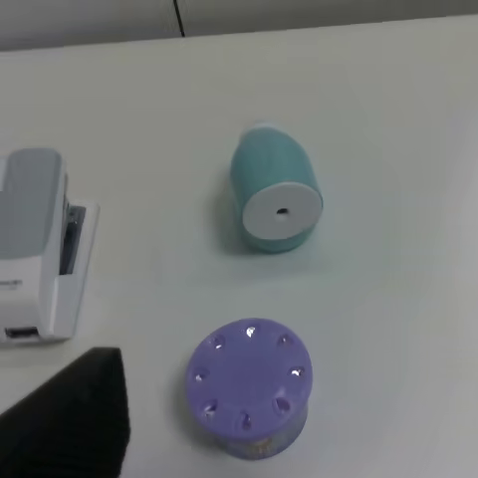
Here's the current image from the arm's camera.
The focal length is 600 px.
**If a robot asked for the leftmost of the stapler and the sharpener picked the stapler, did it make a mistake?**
no

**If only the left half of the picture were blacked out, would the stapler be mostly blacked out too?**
yes

